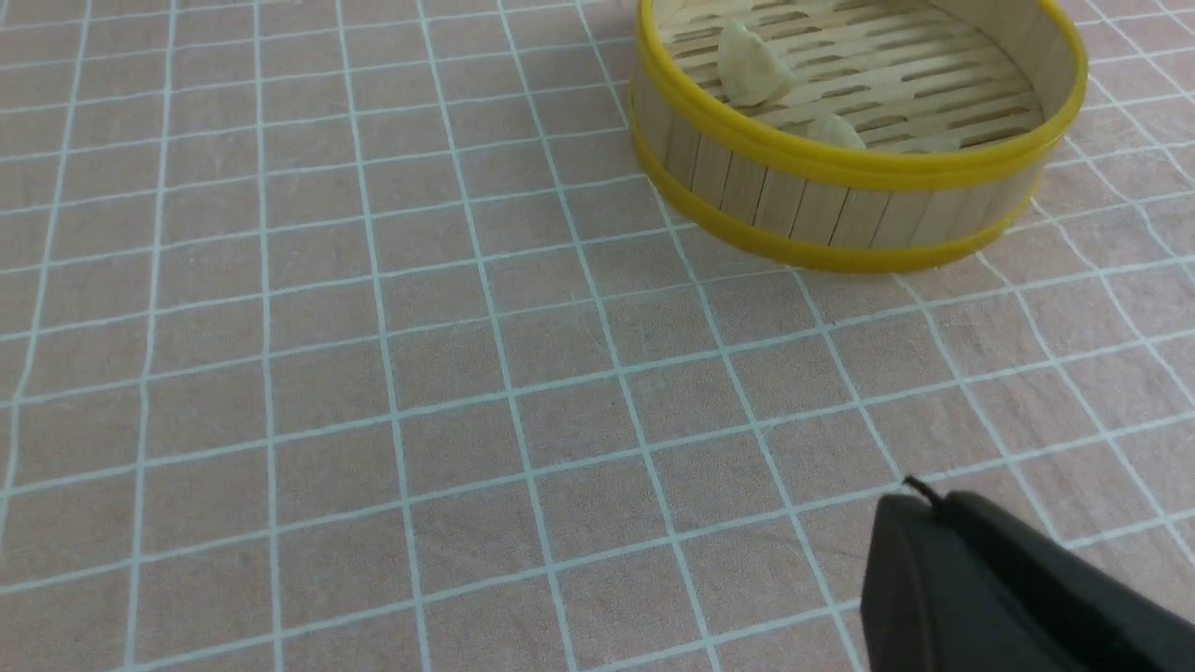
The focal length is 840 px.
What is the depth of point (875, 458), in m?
0.34
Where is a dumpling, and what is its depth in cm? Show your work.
Pixel: (757, 76)
Endpoints: (722, 88), (767, 46)
Apparent span = √((767 − 722)² + (88 − 46)²) = 62 px
Actual span ≈ 2.9 cm
Distance = focal length × actual span / apparent span = 840 × 2.9 / 62 = 39.3 cm
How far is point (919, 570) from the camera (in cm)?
9.6
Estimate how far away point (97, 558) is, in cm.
30.4
